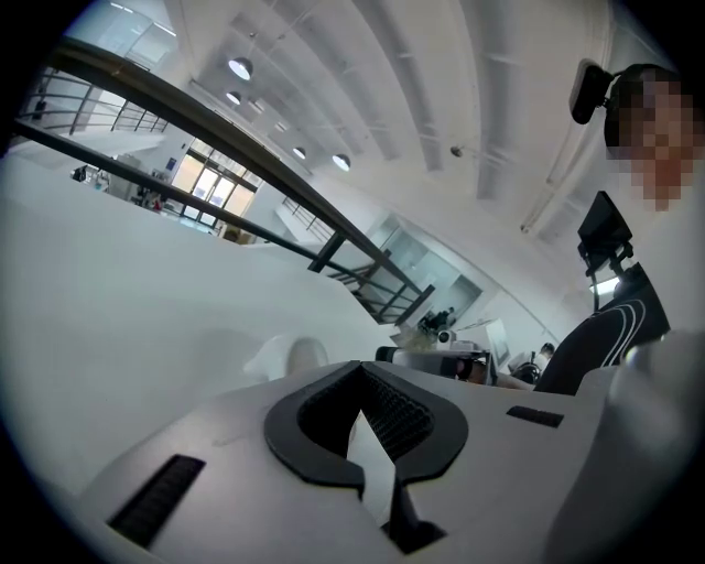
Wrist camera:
1. If you measured straight from pixel (451, 140) to pixel (379, 274) with a ruler, what would you get?
3.89 m
2. If you measured straight from pixel (210, 249) to pixel (371, 161) with a ruler, what would you get?
6.09 m
3. If you measured straight from pixel (373, 314) to pixel (475, 294) with a ruler, what would you get?
4.63 m
4. Camera-to-pixel (210, 249) range?
0.33 m
